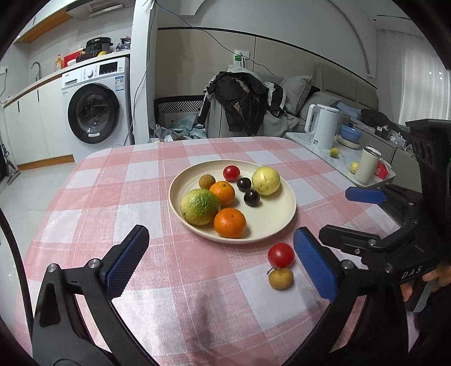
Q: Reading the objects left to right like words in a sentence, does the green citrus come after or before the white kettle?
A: Before.
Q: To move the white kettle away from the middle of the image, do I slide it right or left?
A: Right.
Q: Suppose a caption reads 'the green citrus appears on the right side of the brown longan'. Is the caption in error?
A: Yes.
